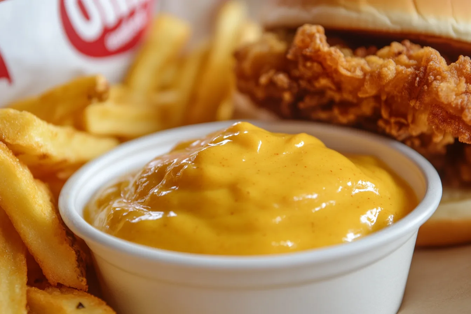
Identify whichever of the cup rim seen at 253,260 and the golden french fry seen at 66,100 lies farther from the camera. The golden french fry
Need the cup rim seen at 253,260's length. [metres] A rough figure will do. 0.07m
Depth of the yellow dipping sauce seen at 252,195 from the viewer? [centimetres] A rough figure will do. 12cm
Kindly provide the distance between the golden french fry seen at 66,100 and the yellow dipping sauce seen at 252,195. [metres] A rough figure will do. 0.06m
